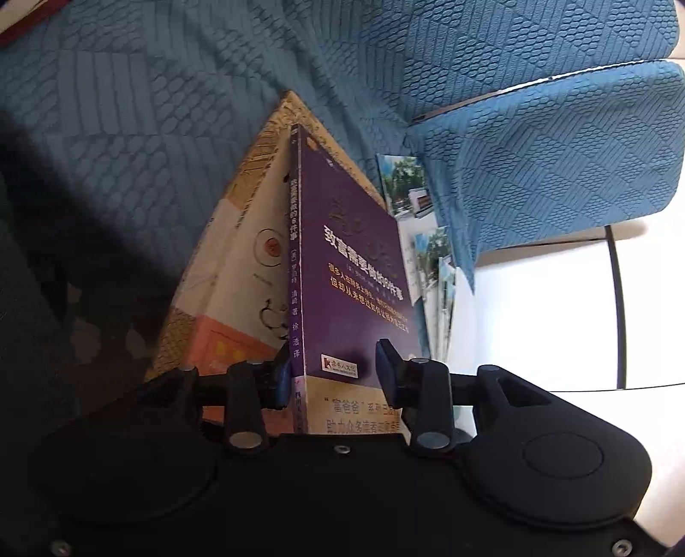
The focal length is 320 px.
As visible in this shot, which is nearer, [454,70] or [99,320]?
[99,320]

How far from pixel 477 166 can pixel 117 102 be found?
534mm

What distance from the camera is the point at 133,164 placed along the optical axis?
145 mm

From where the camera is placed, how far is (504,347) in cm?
67.2

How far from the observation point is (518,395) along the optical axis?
0.255 feet

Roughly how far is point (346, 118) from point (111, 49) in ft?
0.82

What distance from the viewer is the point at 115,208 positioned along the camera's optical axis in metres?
0.14

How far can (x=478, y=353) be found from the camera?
2.312 ft

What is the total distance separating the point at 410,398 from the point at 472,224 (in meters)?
0.61

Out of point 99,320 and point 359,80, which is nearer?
point 99,320

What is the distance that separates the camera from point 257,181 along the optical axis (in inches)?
8.10

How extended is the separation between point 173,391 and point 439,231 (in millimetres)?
492

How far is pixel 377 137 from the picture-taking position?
381 millimetres

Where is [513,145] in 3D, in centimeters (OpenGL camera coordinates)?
(29.2, 21.6, -45.3)

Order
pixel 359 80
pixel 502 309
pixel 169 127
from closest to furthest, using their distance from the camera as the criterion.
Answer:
pixel 169 127 → pixel 359 80 → pixel 502 309

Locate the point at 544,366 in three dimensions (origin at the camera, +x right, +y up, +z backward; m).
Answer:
(0.461, -0.212, -0.593)

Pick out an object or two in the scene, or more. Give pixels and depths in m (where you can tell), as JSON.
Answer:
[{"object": "sofa seat", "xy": [141, 142], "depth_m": 0.149}, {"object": "larger book", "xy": [240, 274]}]

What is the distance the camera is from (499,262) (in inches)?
31.01
